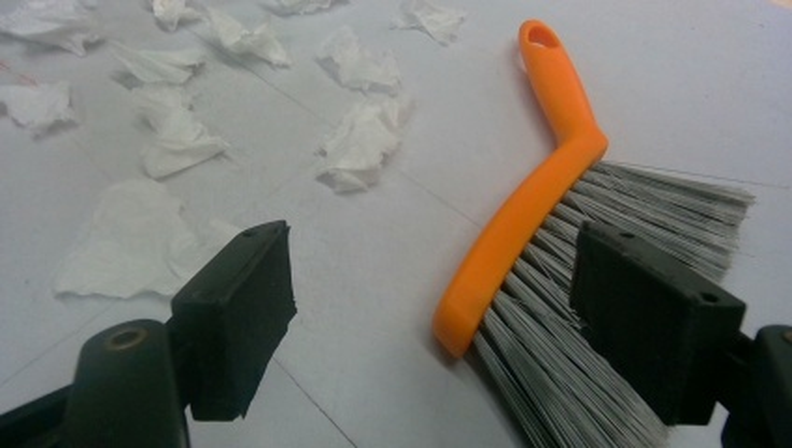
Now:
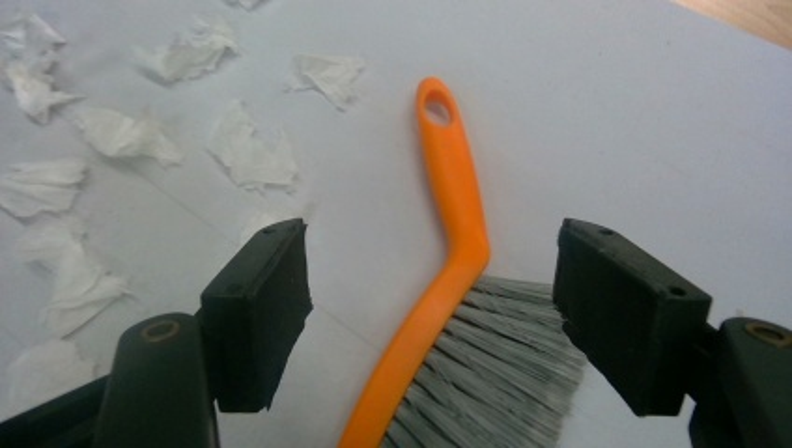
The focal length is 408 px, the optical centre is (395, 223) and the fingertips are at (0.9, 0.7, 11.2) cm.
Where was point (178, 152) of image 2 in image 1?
[288, 58]
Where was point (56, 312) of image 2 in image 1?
[158, 150]
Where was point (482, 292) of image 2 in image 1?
[601, 172]
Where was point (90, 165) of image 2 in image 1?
[206, 61]
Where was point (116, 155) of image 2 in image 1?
[234, 48]
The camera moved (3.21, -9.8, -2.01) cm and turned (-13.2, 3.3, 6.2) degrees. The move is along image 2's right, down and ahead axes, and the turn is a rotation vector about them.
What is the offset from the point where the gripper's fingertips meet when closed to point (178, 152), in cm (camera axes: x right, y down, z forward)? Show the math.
In image 1: (288, 58)
Lens distortion: small
Corrected for the turn = (288, 58) rotated by (13.2, -3.3, -6.2) degrees = (221, -53)
Shift in y = -53 − 152 = -205 px
Pixels from centre = -53 − 223 = -276 px
Depth = (focal length × move down − pixels from centre × move ahead) / shift = (408 × (-9.8) − (-276) × (-2.01)) / (-205) = (-3998.4 − 554.76) / (-205) = -4553.16 / (-205) = 22.2 cm
Right of the camera = (x − centre x) × depth / focal length = (178 − 395) × 22.2 / 408 = -11.8 cm
Down from the camera = (y − centre y) × depth / focal length = (152 − 223) × 22.2 / 408 = -3.9 cm
From the fingertips = (right, down, depth) − fingertips = (-11.8, -3.9, 22.2) − (0.9, 0.7, 11.2) = (-12.7, -4.6, 11.0) cm
If I closed now, would that point be between the fingertips? no
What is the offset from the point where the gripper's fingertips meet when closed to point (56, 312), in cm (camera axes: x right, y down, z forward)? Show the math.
In image 1: (158, 150)
Lens distortion: small
Corrected for the turn = (158, 150) rotated by (13.2, -3.3, -6.2) degrees = (96, 73)
Shift in y = 73 − 312 = -239 px
Pixels from centre = 73 − 223 = -150 px
Depth = (focal length × move down − pixels from centre × move ahead) / shift = (408 × (-9.8) − (-150) × (-2.01)) / (-239) = (-3998.4 − 301.5) / (-239) = -4299.9 / (-239) = 18.0 cm
Right of the camera ≈ -15.1 cm
Down from the camera ≈ 4.0 cm
From the fingertips = (right, down, depth) − fingertips = (-15.1, 4.0, 18.0) − (0.9, 0.7, 11.2) = (-16.0, 3.3, 6.8) cm
If I closed now, would that point be between the fingertips? no
